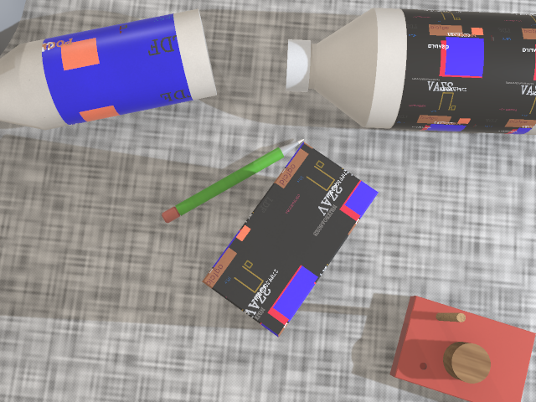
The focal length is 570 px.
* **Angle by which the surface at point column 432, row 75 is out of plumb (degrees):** 63 degrees
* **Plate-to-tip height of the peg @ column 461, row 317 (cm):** 3.8 centimeters
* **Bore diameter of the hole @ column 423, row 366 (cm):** 0.4 centimeters
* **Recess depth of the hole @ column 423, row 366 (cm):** 0.3 centimeters
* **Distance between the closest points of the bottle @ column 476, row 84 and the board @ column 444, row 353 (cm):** 9.8 centimeters
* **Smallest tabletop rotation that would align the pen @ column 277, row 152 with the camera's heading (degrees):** 61 degrees
